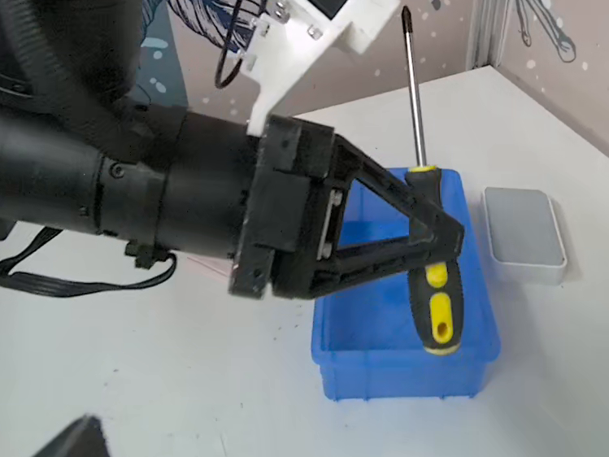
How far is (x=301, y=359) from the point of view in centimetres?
46.7

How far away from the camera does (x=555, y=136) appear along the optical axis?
648 mm

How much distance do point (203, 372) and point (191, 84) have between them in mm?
377

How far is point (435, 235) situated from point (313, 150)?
74mm

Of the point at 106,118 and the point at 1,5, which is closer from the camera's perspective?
the point at 1,5

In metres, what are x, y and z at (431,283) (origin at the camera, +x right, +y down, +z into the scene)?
(0.061, 0.023, 0.259)

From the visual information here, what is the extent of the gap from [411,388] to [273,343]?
122 mm

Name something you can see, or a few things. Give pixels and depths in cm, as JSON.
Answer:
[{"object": "bin", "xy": [398, 382], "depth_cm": 41.9}]

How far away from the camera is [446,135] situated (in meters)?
0.662

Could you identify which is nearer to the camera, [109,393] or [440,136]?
[109,393]

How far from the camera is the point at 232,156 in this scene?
0.756 feet

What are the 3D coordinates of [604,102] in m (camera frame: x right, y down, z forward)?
(0.386, -0.149, 0.643)

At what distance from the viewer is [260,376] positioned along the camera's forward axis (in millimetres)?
460

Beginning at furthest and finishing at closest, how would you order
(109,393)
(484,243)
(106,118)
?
(484,243), (109,393), (106,118)

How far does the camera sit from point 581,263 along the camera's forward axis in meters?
0.509

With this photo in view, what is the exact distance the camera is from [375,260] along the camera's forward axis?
0.243 meters

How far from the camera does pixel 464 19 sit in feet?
2.582

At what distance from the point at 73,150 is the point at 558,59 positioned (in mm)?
672
